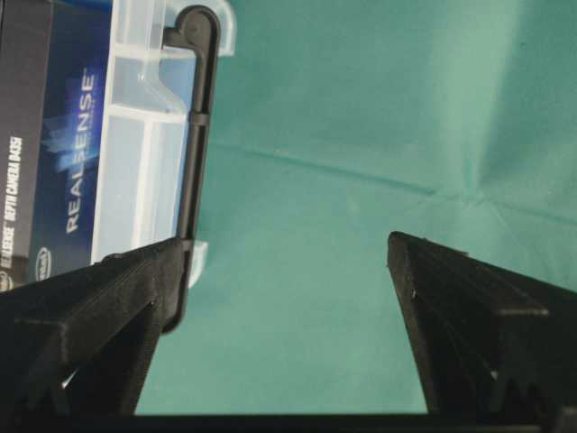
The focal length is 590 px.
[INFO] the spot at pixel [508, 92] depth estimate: 33.3 cm.
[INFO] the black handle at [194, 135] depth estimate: 25.9 cm.
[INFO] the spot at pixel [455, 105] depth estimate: 33.8 cm.
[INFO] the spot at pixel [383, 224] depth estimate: 36.0 cm.
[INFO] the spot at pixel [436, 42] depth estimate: 33.2 cm.
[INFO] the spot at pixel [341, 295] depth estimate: 37.4 cm.
